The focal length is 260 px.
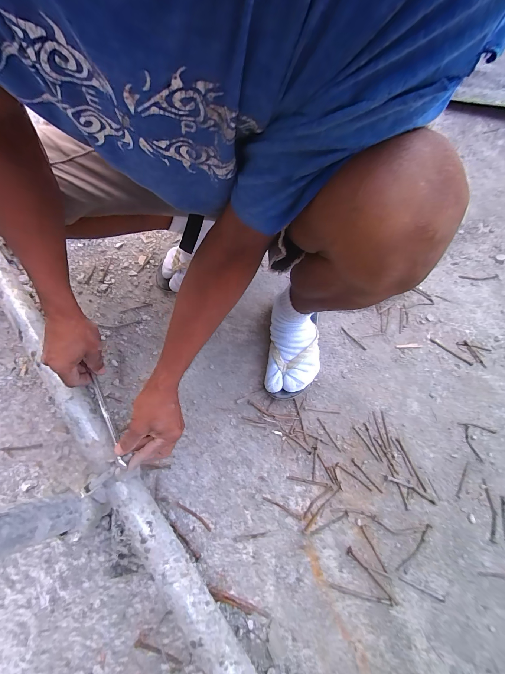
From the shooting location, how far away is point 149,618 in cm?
40.3

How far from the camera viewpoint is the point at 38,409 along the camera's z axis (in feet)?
1.73

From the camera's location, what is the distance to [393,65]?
129 mm

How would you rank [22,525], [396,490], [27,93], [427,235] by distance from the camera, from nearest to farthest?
[427,235]
[27,93]
[22,525]
[396,490]

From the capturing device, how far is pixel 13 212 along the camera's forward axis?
31.4 cm

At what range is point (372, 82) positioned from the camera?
0.447 feet

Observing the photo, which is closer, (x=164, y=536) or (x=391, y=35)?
(x=391, y=35)

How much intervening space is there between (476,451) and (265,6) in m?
0.71

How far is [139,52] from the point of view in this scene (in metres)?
0.16

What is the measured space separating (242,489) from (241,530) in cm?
6.2

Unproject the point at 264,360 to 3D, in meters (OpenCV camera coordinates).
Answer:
(0.027, 0.051, 0.582)

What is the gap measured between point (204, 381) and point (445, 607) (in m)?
0.55

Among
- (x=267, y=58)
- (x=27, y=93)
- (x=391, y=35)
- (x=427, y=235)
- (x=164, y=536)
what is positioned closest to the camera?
(x=391, y=35)

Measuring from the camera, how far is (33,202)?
0.33 m

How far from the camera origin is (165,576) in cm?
34.0

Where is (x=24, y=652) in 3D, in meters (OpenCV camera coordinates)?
(-0.332, 0.459, 0.383)

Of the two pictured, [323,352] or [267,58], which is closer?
[267,58]

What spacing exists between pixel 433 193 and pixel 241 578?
0.56 m

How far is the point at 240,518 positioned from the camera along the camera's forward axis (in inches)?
18.01

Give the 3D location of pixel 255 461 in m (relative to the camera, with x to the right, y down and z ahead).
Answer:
(0.006, 0.235, 0.496)

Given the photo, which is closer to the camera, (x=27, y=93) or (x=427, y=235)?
(x=427, y=235)

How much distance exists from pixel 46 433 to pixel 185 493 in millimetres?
294

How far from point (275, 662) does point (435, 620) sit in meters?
0.26
